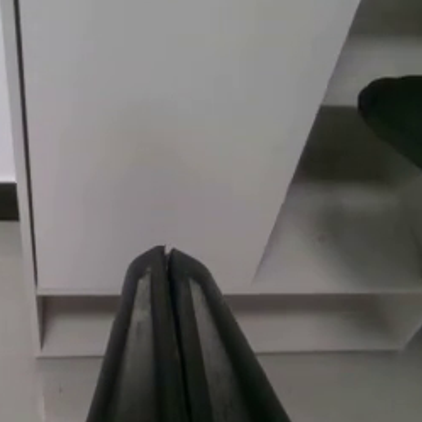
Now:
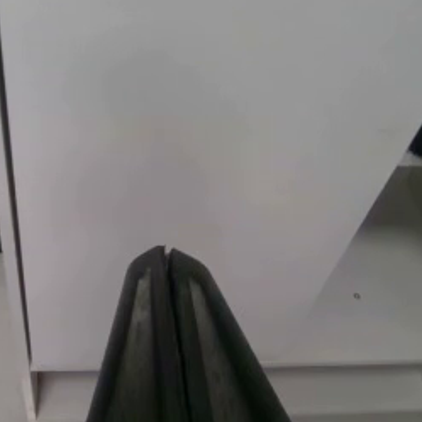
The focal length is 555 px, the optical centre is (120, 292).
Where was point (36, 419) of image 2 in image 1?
[41, 350]
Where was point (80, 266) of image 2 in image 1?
[80, 185]
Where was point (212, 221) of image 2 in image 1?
[184, 141]
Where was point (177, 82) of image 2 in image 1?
[150, 17]
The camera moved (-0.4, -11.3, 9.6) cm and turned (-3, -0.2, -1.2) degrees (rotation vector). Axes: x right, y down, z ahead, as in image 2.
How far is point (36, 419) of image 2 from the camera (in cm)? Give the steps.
Same point in image 1: (41, 350)
Lens distortion: small
With the camera's turn undone = (41, 350) rotated by (3, 0.2, 1.2) degrees = (42, 319)
Shift in y = 319 - 419 = -100 px
Pixels from centre = 319 - 292 = 27 px
Depth = (focal length × move down - pixels from centre × move ahead) / shift = (555 × (-11.3) - 27 × 9.6) / (-100) = (-6271.5 - 259.2) / (-100) = -6530.7 / (-100) = 65.3 cm
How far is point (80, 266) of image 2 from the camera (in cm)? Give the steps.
Same point in image 1: (80, 185)
Lens distortion: small
With the camera's turn undone = (80, 185) rotated by (3, 0.2, 1.2) degrees = (84, 154)
Shift in y = 154 - 266 = -112 px
Pixels from centre = 154 - 292 = -138 px
Depth = (focal length × move down - pixels from centre × move ahead) / shift = (555 × (-11.3) - (-138) × 9.6) / (-112) = (-6271.5 - (-1324.8)) / (-112) = -4946.7 / (-112) = 44.2 cm
